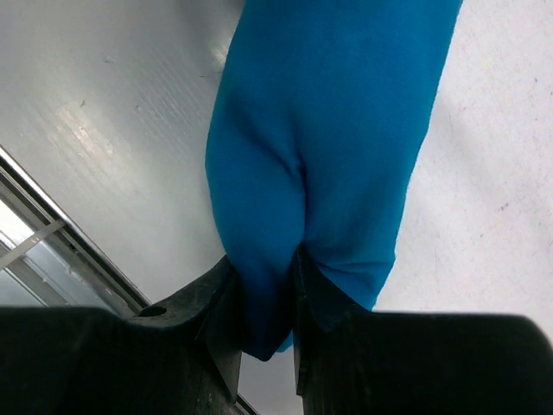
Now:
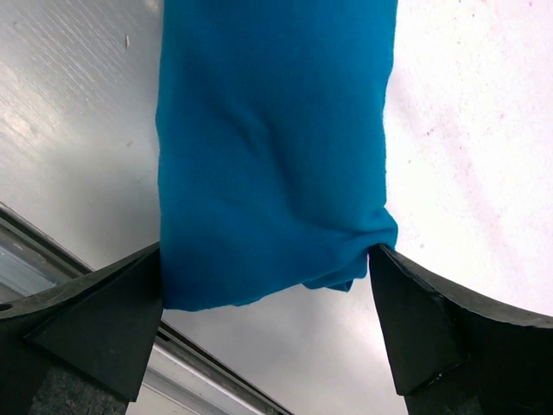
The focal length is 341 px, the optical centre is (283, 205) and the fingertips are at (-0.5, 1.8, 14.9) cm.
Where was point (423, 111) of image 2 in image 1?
[497, 186]
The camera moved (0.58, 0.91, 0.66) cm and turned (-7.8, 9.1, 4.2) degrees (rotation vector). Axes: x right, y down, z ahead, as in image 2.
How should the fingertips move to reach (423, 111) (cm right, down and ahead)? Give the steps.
In image 1: (497, 186)
Lens distortion: small
Without the rotation = (497, 186) rotated by (7.8, -9.1, -4.2) degrees = (428, 129)
Disparity in y = 129 - 111 = 18 px
Pixels from centre = 129 - 205 = -76 px
Depth = (focal length * move down - pixels from centre * move ahead) / disparity = (341 * 0.91 - (-76) * 0.66) / 18 = (310.31 - (-50.16)) / 18 = 360.47 / 18 = 20.0 cm
Right of the camera = (x - centre x) * depth / focal length = (423 - 283) * 20.0 / 341 = 8.2 cm
Down from the camera = (y - centre y) * depth / focal length = (111 - 205) * 20.0 / 341 = -5.5 cm
From the fingertips = (right, down, depth) - fingertips = (8.2, -5.5, 20.0) - (-0.5, 1.8, 14.9) = (8.7, -7.3, 5.1) cm
Is that point where the fingertips would close? no
